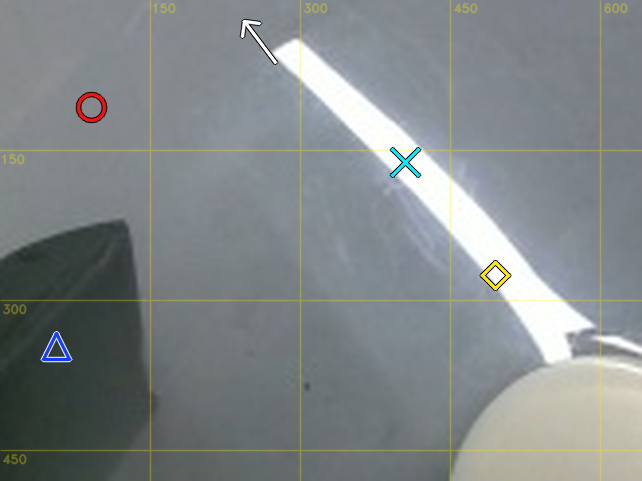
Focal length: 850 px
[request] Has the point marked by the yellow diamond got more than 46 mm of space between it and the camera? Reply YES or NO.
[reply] YES
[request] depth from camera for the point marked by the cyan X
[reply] Roughly 118 mm from the viewpoint.
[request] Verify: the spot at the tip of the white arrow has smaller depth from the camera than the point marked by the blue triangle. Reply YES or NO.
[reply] NO
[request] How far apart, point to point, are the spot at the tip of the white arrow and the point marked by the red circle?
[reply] Around 26 mm.
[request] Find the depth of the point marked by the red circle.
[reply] Roughly 132 mm.
